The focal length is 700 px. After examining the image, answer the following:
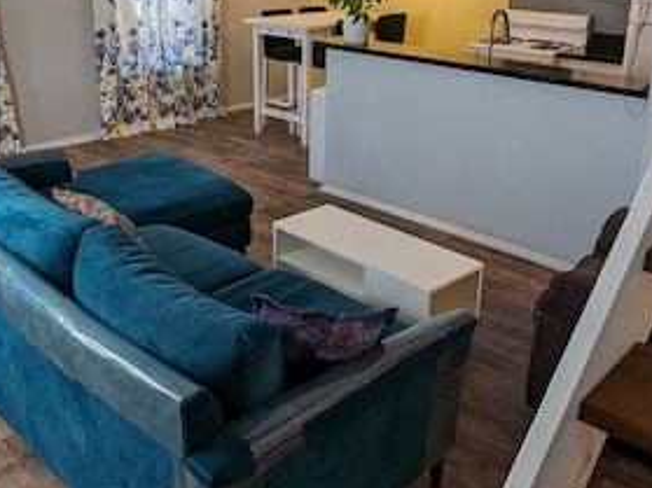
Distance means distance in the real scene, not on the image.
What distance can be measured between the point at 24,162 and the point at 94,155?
216 cm

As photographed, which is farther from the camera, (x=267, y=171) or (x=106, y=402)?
(x=267, y=171)

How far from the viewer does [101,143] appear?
572 cm

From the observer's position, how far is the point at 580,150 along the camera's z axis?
3.49 metres

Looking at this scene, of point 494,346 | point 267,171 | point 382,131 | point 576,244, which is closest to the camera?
point 494,346

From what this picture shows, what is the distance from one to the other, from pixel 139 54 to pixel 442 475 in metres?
4.52

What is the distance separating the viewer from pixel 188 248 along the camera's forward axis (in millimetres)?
2872

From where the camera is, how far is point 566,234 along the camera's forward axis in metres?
3.69

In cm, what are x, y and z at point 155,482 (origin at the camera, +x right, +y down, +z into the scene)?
(-39, 53, 165)

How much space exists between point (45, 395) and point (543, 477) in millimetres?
1508

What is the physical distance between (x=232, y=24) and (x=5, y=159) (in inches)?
140

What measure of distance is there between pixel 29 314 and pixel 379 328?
93 centimetres

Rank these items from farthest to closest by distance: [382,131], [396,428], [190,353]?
[382,131]
[396,428]
[190,353]

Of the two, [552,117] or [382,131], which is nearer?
[552,117]

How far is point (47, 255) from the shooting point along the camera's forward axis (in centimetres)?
197

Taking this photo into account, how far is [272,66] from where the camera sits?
6929 mm

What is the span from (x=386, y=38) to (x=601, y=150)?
329 cm

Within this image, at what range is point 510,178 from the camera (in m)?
3.81

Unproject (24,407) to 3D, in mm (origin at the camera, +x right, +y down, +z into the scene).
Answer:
(-906, 479, 2138)

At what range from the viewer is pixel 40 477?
2.34 m

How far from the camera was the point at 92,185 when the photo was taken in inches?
137

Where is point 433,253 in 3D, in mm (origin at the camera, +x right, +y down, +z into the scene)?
(451, 26, 2985)

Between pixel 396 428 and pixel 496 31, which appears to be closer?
pixel 396 428
